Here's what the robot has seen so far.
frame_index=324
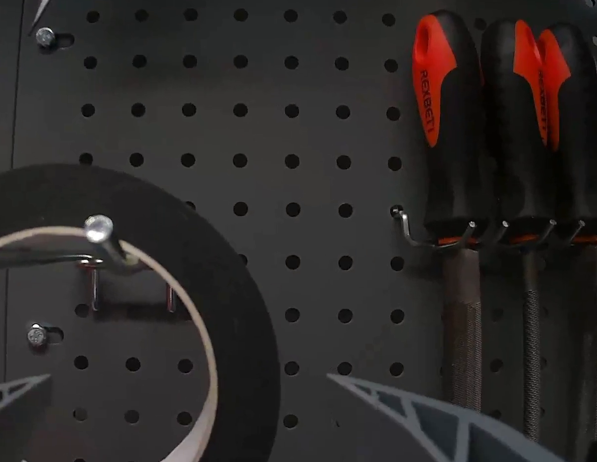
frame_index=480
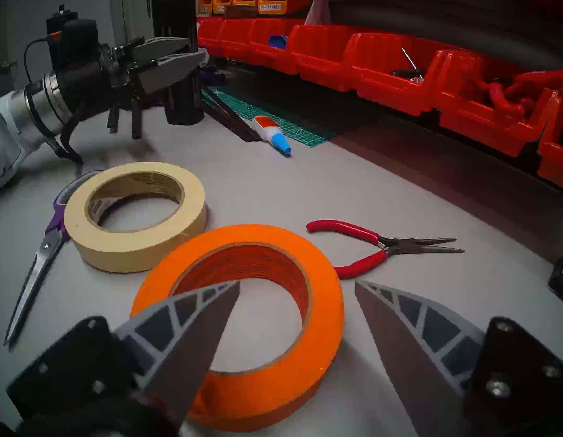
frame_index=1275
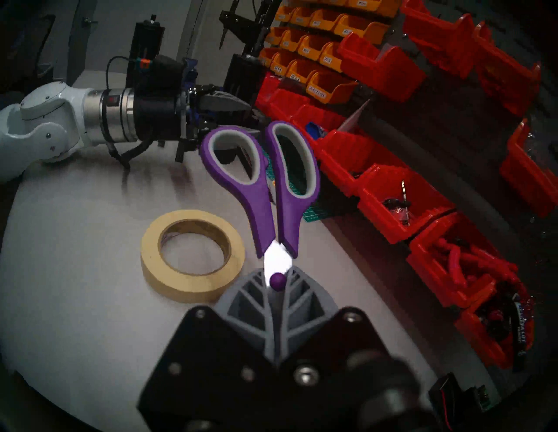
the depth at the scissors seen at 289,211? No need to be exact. About 0.13 m.
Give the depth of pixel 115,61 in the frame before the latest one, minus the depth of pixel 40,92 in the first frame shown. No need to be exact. 0.05 m.
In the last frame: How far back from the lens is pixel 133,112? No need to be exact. About 0.24 m.
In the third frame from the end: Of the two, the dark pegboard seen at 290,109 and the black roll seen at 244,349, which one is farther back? The dark pegboard.
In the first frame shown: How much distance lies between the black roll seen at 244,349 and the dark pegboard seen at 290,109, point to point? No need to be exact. About 0.16 m.
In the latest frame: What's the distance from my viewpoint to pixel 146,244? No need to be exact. About 0.21 m.
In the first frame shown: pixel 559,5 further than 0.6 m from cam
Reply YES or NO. NO.
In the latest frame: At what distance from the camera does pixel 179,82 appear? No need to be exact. About 0.25 m.
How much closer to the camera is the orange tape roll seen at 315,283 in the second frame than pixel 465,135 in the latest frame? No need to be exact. 0.18 m.
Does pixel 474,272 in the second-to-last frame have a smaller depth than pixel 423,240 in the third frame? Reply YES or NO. YES.
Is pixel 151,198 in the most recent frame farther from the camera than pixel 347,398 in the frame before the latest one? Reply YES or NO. YES.
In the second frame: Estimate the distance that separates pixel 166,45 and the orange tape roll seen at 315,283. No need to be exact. About 0.37 m.
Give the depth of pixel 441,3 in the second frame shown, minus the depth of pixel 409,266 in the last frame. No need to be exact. -0.14 m.
